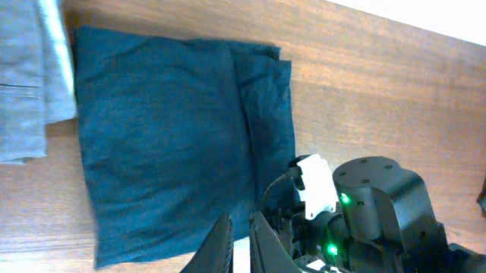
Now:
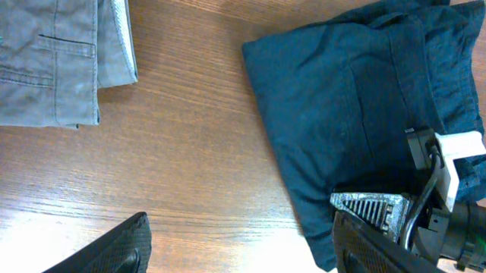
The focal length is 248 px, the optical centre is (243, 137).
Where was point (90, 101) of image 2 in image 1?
[37, 135]
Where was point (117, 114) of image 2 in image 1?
[64, 147]
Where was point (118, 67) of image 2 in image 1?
[62, 105]
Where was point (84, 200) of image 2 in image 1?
[32, 232]
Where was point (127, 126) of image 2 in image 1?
[74, 156]
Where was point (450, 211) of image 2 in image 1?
moved
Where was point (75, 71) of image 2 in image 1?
[22, 111]
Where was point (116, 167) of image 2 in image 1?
[65, 196]
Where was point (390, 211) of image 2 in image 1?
moved
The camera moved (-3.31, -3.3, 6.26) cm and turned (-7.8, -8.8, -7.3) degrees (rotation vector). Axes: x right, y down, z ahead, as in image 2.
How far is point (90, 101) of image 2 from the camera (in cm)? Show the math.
Same point in image 1: (37, 135)
Lens distortion: small
Without the rotation = (37, 135) rotated by (7.8, 8.8, 7.3) degrees = (95, 81)
Shift in y = 81 - 101 = -20 px
Pixels from centre = 81 - 137 = -56 px
Depth = (focal length · move down - pixels from centre · move ahead) / shift = (248 · (-3.3) - (-56) · 6.26) / (-20) = (-818.4 - (-350.56)) / (-20) = -467.84 / (-20) = 23.4 cm
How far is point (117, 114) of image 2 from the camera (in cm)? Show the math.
Same point in image 1: (64, 147)
Lens distortion: small
Without the rotation = (64, 147) rotated by (7.8, 8.8, 7.3) degrees = (117, 95)
Shift in y = 95 - 114 = -19 px
Pixels from centre = 95 - 137 = -42 px
Depth = (focal length · move down - pixels from centre · move ahead) / shift = (248 · (-3.3) - (-42) · 6.26) / (-19) = (-818.4 - (-262.92)) / (-19) = -555.48 / (-19) = 29.2 cm
